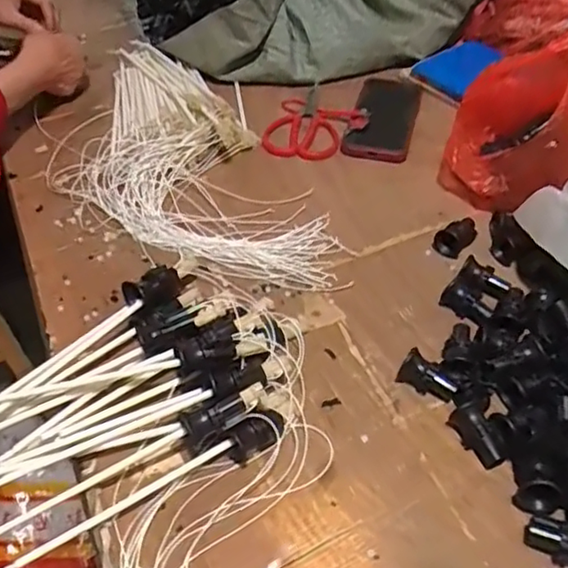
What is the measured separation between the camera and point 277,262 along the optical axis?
0.585m

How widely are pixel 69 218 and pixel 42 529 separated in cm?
51.2

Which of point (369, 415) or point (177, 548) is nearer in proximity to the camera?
point (177, 548)

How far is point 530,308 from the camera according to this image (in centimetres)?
52.2

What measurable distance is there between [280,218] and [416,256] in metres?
0.148

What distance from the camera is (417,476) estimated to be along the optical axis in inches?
17.34

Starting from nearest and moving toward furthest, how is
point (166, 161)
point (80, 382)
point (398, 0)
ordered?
1. point (80, 382)
2. point (166, 161)
3. point (398, 0)

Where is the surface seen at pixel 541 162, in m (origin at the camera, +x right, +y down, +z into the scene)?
(0.254, -0.120, 0.581)

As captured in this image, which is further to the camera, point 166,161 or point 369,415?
point 166,161

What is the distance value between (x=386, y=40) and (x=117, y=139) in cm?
38.5

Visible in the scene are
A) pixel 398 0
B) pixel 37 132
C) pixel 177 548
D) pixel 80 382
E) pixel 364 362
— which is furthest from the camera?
pixel 398 0

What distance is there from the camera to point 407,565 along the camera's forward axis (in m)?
0.398

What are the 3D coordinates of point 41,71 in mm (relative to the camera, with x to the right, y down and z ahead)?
(-288, -252, 700)

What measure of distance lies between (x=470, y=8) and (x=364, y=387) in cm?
61.4

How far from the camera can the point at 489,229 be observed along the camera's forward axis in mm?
611

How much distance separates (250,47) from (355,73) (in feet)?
0.489

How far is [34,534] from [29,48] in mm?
674

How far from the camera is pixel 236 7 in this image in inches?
28.93

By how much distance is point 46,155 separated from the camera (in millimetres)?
711

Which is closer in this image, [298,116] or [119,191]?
[119,191]

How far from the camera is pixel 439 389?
1.558ft

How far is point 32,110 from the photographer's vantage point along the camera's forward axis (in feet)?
2.536

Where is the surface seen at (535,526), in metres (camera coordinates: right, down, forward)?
(0.173, 0.167, 0.405)
